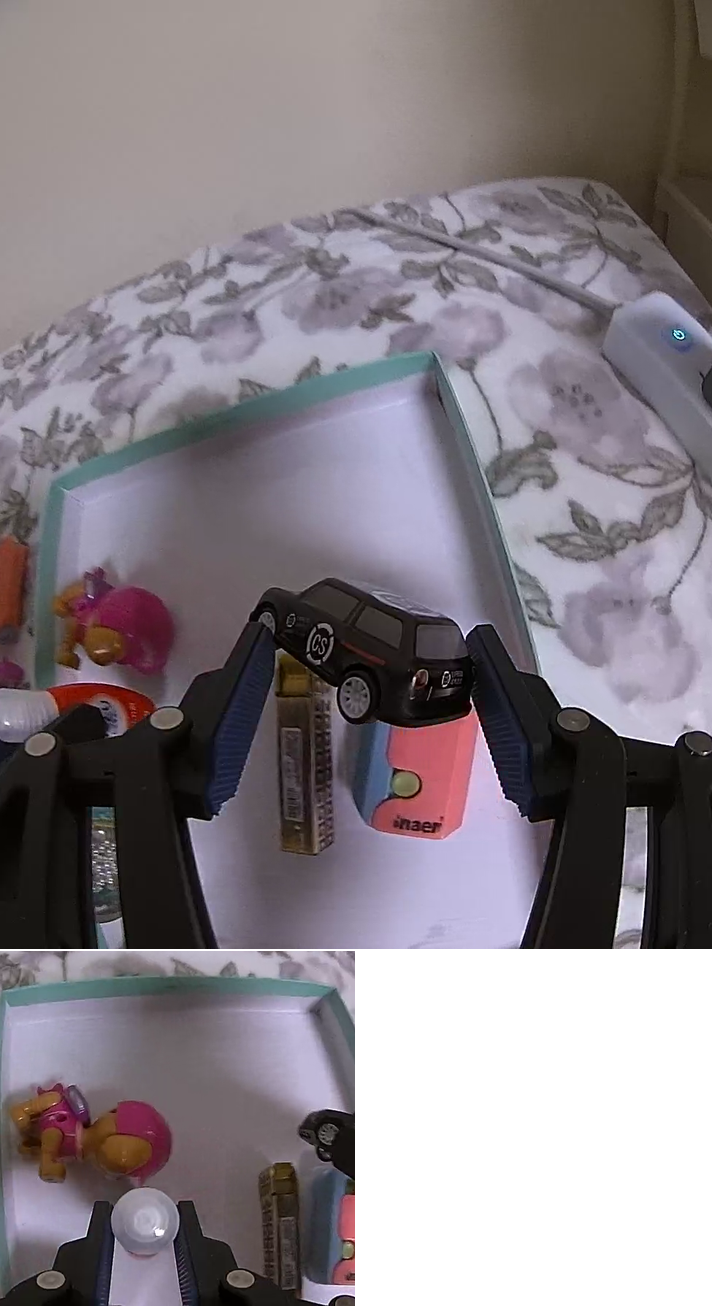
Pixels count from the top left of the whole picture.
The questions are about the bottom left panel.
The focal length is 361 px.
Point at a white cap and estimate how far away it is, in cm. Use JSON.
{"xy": [145, 1222], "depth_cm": 9.9}
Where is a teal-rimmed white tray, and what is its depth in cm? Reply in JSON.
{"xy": [1, 1093], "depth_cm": 18.0}
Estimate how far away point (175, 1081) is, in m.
0.213
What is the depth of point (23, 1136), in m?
0.182
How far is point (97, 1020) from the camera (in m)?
0.222
